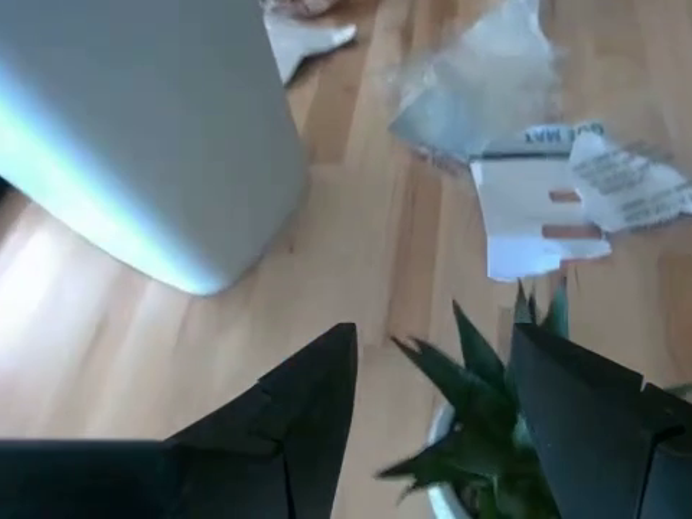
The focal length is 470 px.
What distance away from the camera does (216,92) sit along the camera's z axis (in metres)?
0.276

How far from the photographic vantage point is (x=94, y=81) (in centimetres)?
22.3

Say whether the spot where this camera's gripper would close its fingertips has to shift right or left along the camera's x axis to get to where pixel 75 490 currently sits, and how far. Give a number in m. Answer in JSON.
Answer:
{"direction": "left", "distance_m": 0.041}

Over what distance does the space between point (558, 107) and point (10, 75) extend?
371 mm

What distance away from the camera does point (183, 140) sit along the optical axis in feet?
0.890

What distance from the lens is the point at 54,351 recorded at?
356 millimetres

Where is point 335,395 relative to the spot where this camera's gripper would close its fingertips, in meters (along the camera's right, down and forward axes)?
(-0.022, 0.004, -0.025)

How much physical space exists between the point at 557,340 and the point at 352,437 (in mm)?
212

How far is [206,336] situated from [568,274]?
0.832 ft

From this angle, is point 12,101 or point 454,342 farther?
point 454,342

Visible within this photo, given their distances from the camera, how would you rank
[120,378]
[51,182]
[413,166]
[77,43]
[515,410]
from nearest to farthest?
[515,410], [77,43], [51,182], [120,378], [413,166]

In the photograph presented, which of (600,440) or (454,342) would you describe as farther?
(454,342)

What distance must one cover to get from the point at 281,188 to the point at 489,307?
0.177 m

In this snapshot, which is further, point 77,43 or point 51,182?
point 51,182

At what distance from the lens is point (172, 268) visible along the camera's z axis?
0.329m

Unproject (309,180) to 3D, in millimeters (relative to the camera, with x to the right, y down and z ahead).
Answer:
(-30, -66, 396)

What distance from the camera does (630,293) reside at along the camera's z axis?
0.943ft

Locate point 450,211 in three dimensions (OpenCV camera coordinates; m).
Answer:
(0.080, -0.037, 0.351)

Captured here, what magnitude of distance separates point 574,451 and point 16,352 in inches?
15.86

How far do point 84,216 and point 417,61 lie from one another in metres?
0.317

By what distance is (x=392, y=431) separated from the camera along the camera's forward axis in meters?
0.275

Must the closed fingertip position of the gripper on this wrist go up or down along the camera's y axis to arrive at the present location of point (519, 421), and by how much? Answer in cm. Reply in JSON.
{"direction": "down", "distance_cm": 4.4}

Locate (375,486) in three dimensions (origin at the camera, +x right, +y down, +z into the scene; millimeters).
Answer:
(17, 128, 261)

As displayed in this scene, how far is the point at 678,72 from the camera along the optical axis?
380 mm

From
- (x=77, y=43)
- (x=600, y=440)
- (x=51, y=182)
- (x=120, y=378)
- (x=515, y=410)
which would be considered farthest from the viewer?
(x=120, y=378)

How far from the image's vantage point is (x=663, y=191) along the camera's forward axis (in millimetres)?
317

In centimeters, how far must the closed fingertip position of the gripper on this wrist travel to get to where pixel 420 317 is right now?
20.5
